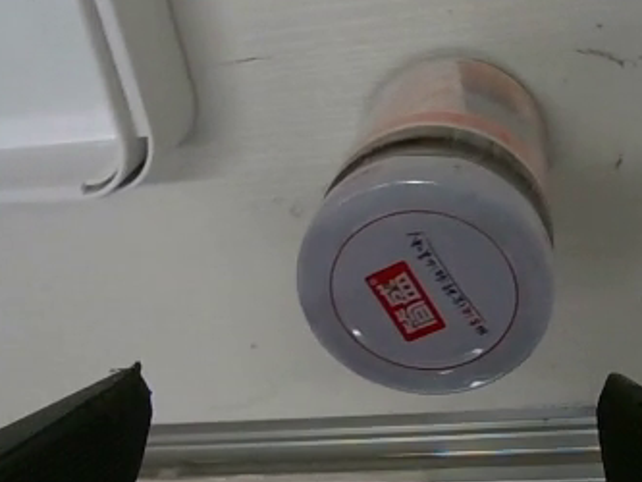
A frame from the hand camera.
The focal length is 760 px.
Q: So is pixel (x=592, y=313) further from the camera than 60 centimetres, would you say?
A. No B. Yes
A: A.
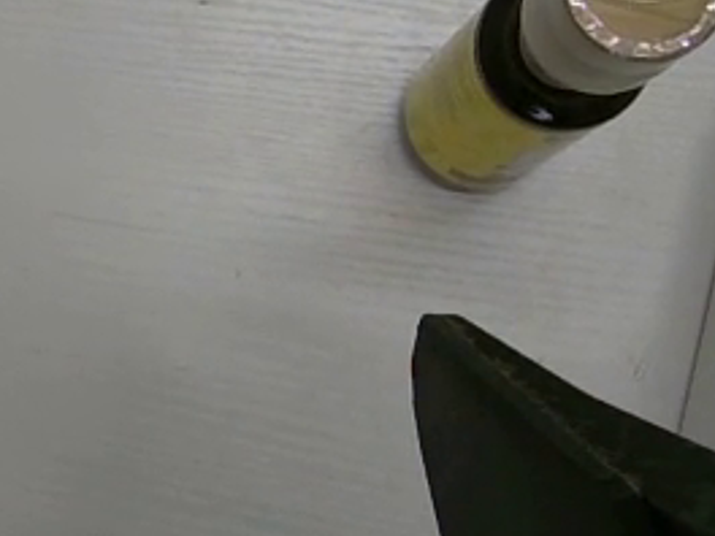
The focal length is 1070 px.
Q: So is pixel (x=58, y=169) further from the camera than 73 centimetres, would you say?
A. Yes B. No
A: B.
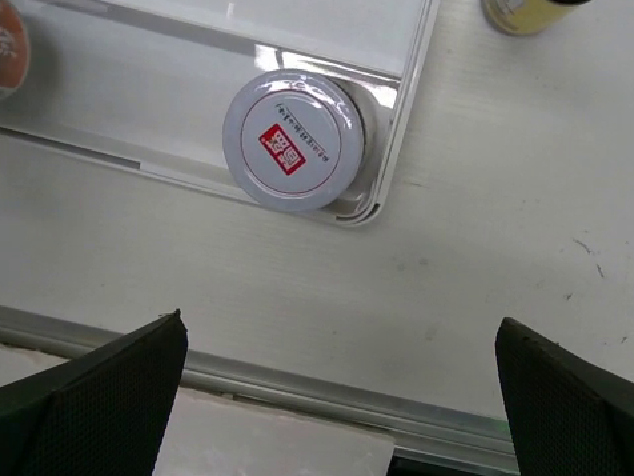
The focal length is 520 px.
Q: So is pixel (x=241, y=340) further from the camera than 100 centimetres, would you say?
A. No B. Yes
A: A.
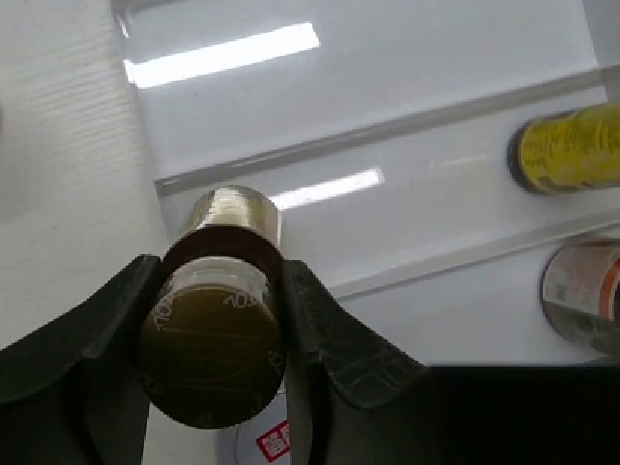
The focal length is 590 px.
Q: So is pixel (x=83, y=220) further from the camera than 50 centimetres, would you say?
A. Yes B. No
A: B.
